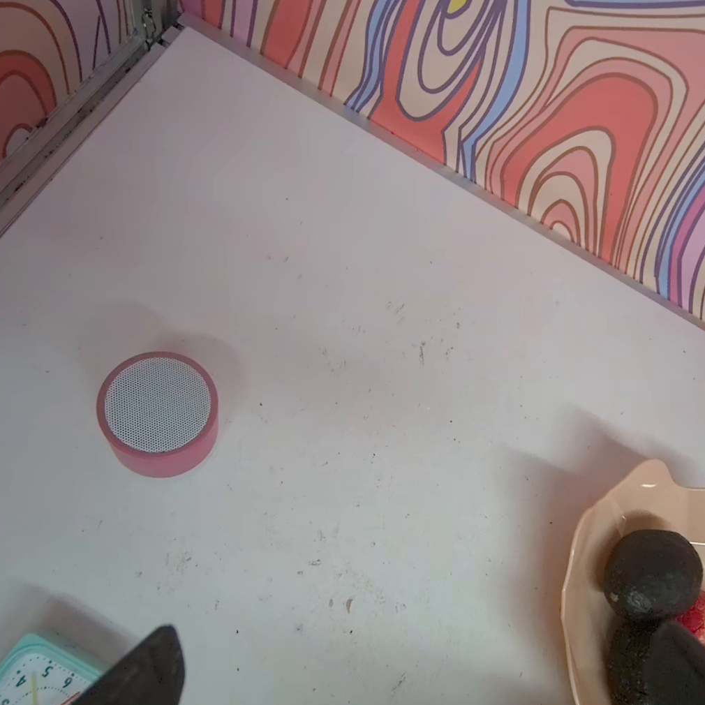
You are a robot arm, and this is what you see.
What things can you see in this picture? There is a round pink object with a mesh top, a teal clock, a peach-coloured bowl holding dark round items and something red, a white surface, swirly patterned panels and dark gripper fingers.
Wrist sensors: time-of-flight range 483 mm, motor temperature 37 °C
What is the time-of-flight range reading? The time-of-flight range reading is 483 mm.
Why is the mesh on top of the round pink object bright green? The mesh isn't green; it is a whitish grey.
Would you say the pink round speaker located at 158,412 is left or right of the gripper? Left.
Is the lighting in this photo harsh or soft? The lighting is fairly soft, with blurred shadows on the white surface.
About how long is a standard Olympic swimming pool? A standard Olympic swimming pool is 50 metres long.
